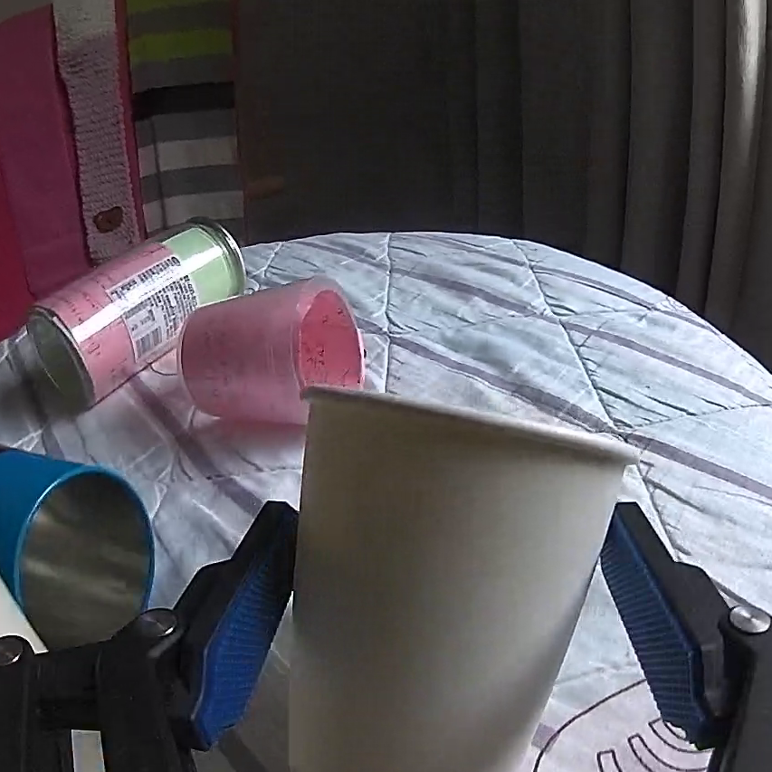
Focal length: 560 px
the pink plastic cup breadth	5.7 cm
